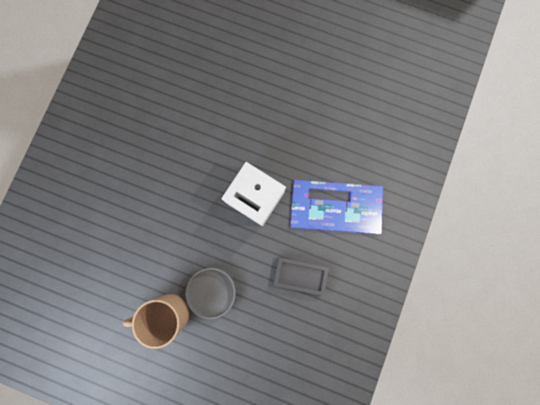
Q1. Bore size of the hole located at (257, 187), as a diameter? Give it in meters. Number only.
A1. 0.014

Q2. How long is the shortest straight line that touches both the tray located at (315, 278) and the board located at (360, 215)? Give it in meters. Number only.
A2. 0.065

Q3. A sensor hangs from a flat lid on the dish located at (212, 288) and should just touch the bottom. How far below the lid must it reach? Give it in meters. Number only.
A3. 0.015

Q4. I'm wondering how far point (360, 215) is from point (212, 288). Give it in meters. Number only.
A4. 0.337

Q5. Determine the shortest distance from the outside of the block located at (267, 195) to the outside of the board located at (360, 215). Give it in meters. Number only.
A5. 0.019

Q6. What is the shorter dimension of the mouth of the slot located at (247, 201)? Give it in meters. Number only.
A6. 0.012

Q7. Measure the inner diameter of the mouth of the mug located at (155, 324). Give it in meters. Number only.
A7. 0.078

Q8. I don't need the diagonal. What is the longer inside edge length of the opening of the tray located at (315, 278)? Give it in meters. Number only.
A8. 0.087

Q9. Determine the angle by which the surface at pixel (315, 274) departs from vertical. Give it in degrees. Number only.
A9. 89

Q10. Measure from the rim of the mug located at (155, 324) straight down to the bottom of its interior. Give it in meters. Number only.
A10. 0.078

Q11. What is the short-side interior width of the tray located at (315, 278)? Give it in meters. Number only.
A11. 0.042

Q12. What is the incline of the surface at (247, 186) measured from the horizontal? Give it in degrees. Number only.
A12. 0

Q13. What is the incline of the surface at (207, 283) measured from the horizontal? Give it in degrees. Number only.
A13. 0

